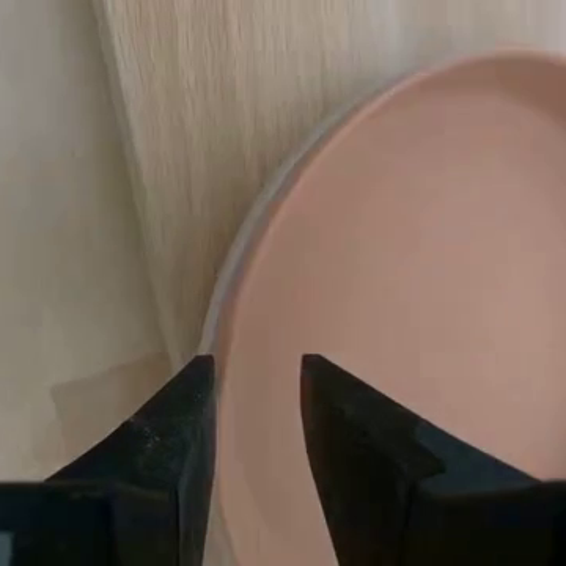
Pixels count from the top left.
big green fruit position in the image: big green fruit not found
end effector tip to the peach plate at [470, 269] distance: 11.0 cm
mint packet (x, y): no mint packet in this image
